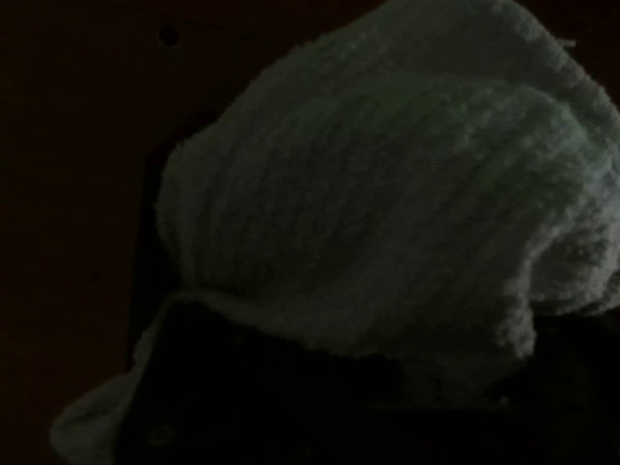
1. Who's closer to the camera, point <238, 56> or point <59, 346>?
Between point <238, 56> and point <59, 346>, the one more in the foreground is point <238, 56>.
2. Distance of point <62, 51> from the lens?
The distance from the camera to point <62, 51> is 219 millimeters.
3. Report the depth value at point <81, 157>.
The z-distance from the camera to point <81, 157> is 236 millimeters.
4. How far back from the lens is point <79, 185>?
The estimated depth of point <79, 185> from the camera is 241 millimeters.
